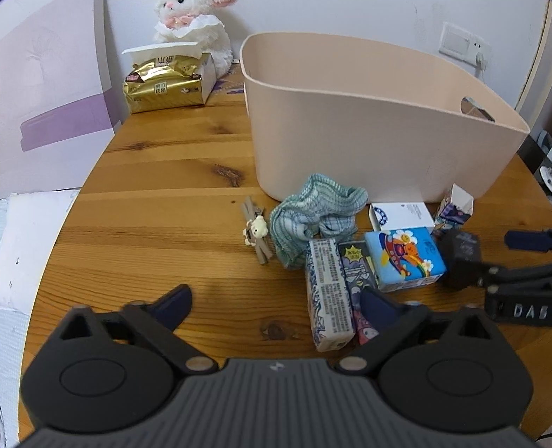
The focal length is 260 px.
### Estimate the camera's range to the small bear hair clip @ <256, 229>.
Approximately 20.1 centimeters.

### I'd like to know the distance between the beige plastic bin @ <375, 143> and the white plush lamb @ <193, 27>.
Approximately 37.8 centimeters.

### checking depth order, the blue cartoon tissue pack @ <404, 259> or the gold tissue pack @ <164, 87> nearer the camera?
The blue cartoon tissue pack.

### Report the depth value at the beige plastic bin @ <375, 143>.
Approximately 16.9 centimeters.

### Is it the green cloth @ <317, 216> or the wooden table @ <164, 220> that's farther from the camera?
The wooden table.

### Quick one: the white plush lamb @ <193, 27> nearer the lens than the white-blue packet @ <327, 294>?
No.

